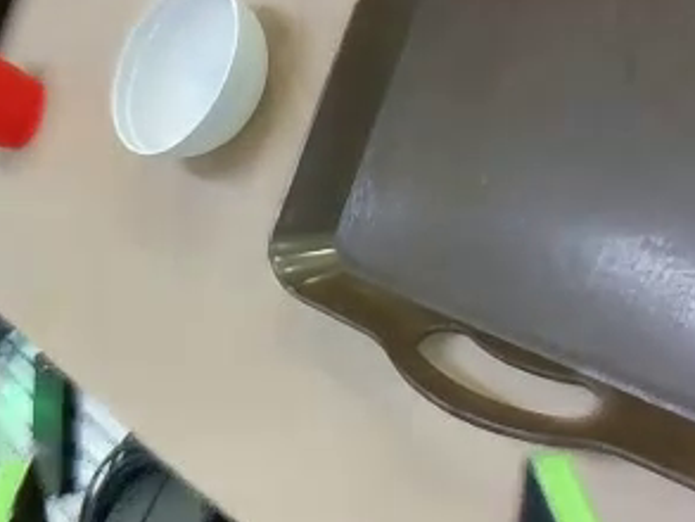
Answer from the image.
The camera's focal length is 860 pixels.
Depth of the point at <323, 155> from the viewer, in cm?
42.6 cm from the camera.

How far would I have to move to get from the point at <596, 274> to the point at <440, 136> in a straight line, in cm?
Close to 10.7 cm.

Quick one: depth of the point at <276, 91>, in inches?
The depth is 19.2 in.

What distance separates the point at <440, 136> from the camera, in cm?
The point at <440, 136> sits about 40.3 cm away.

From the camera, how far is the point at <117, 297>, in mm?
The point at <117, 297> sits about 547 mm away.

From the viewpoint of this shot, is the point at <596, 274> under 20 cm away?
no

